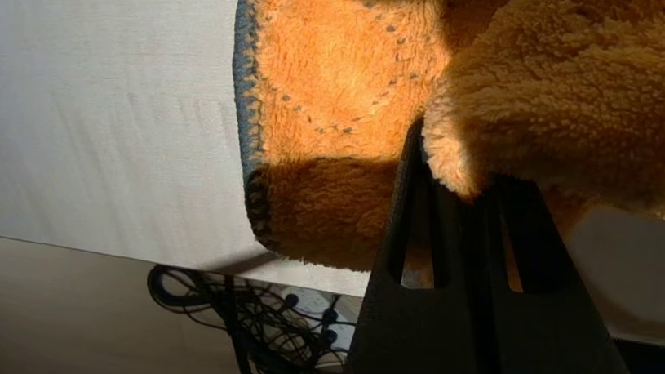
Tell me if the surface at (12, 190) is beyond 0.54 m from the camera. no
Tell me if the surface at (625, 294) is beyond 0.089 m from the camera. yes
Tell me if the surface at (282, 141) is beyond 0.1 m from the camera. yes
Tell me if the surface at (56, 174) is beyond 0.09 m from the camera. yes
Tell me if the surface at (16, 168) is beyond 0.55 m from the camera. no
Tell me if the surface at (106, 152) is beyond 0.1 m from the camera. yes
